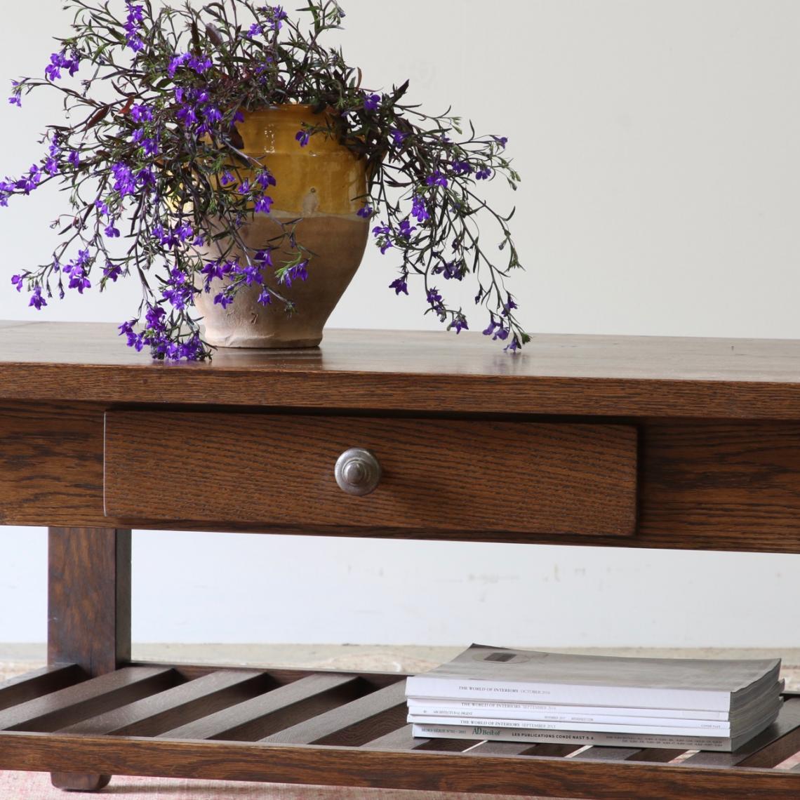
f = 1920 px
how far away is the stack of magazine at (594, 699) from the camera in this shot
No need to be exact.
6 ft
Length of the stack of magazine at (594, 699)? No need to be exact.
1 ft
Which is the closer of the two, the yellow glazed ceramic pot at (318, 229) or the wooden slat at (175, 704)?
The yellow glazed ceramic pot
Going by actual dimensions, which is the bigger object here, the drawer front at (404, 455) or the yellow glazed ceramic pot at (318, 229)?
The drawer front
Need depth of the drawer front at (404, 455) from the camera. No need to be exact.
5 ft
